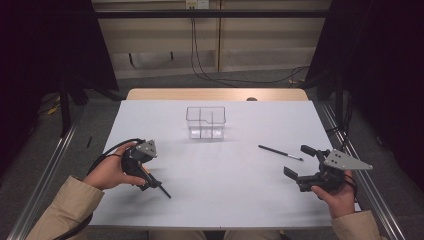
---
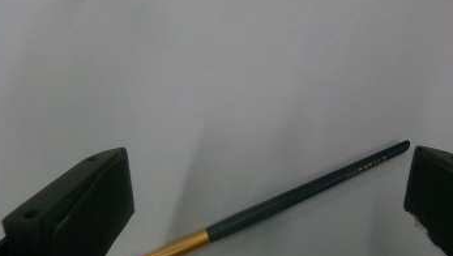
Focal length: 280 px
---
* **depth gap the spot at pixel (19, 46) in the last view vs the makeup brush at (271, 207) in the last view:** 3.1 cm.
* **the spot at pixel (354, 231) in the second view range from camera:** 13.4 cm.
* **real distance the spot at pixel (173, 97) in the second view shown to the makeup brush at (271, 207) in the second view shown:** 7.7 cm.
